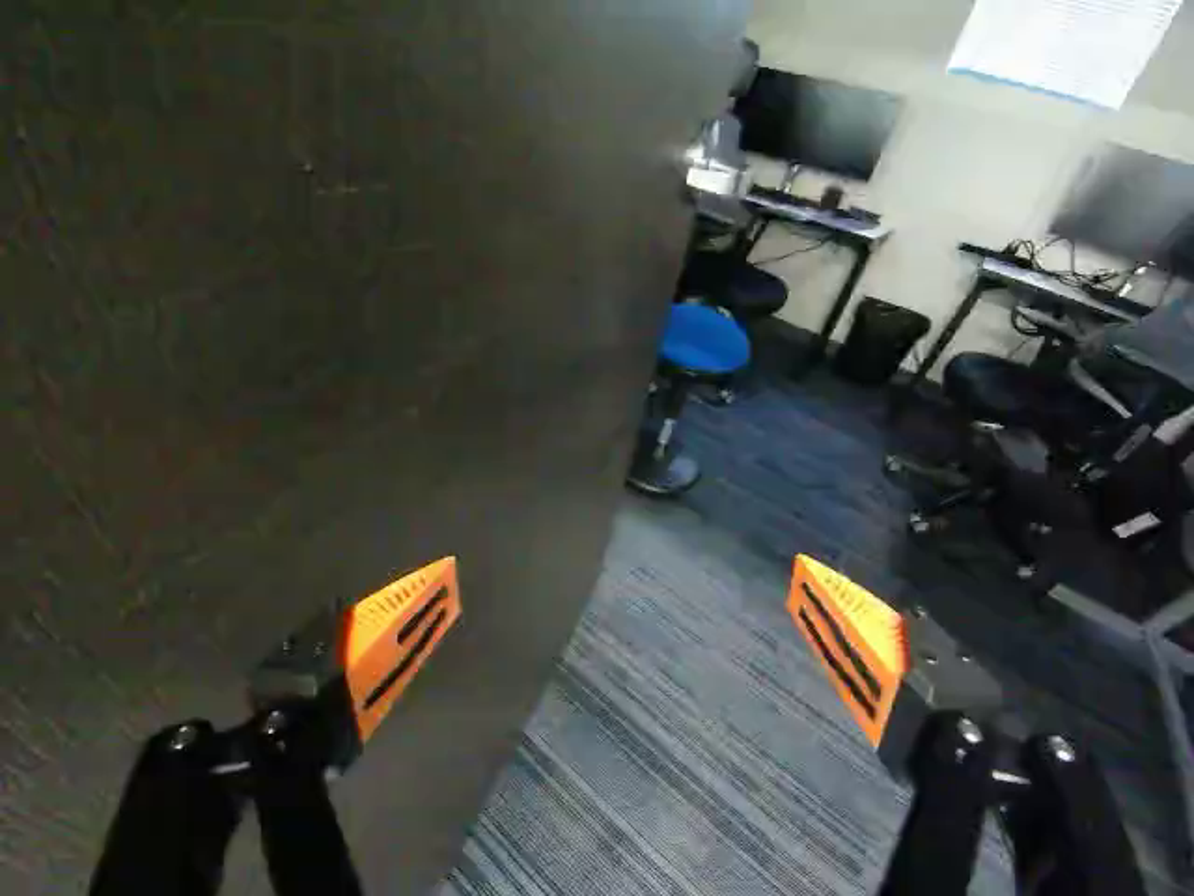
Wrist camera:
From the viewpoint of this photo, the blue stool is 1.26 m away.
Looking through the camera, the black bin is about 2.40 m away.
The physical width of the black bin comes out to 0.33 m.
